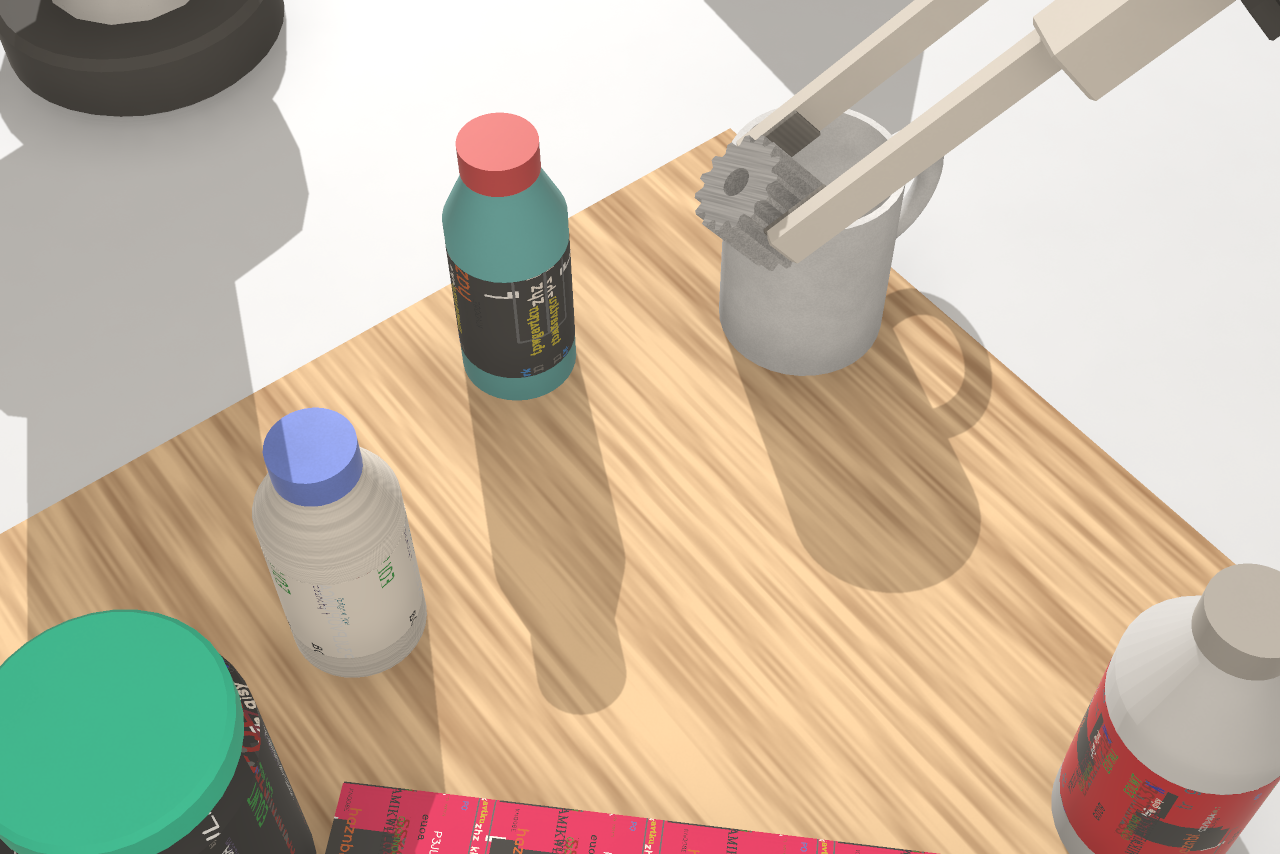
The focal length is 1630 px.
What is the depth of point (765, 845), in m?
0.54
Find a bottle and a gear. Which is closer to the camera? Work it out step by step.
Bottle: at (509, 261), depth ~ 60.3 cm
Gear: at (752, 196), depth ~ 41.9 cm
Compare the depths: 41.9 < 60.3
Closer to the camera: gear
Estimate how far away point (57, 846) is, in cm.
42.8
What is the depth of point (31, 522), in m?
0.64
